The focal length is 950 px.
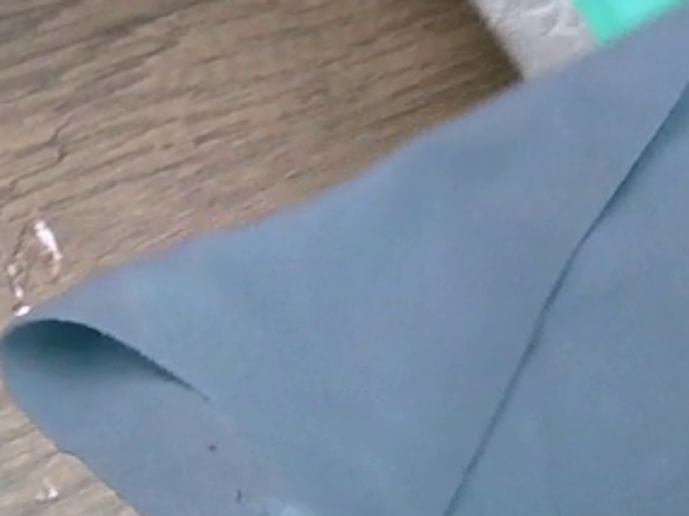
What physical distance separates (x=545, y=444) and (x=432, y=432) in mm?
14

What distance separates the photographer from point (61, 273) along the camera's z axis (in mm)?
221

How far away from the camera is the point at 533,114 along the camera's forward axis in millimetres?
150

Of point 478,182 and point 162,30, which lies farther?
point 162,30

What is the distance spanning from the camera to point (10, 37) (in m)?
0.204

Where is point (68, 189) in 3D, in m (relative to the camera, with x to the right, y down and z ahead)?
(-0.065, -0.016, 0.217)

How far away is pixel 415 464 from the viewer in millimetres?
124

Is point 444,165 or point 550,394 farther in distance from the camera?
point 444,165

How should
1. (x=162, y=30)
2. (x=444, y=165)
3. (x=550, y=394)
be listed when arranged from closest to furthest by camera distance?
(x=550, y=394), (x=444, y=165), (x=162, y=30)

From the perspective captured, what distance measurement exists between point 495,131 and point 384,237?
0.082 feet

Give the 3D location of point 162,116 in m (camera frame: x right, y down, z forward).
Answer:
(-0.044, -0.034, 0.226)

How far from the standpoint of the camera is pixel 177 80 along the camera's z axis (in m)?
0.226

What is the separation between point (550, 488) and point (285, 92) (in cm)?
14.4

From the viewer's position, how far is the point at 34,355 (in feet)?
0.342

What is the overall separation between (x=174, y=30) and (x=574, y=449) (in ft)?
0.476

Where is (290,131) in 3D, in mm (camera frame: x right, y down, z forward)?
(-14, -32, 244)

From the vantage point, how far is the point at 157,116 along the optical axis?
0.738ft

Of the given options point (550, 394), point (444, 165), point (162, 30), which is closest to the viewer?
point (550, 394)

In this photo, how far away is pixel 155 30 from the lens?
22.0 centimetres

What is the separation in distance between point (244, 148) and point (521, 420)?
0.428 ft

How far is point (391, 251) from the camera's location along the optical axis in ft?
0.466

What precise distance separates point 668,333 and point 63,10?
150 millimetres
